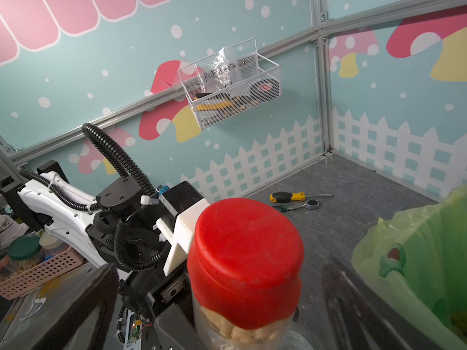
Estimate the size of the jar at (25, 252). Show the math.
Real span ≈ 10.7 cm
Edge pixels: (19, 237), (31, 267)
Apparent span = √((31 − 19)² + (267 − 237)²) = 32 px
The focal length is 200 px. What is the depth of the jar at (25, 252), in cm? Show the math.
Depth = focal length × real span / apparent span = 200 × 10.7 / 32 = 66.9 cm
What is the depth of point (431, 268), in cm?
21.7
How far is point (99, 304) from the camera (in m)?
0.073
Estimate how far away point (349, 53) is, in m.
0.625
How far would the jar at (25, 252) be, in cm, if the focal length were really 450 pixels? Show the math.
Depth = focal length × real span / apparent span = 450 × 10.7 / 32 = 150.5 cm
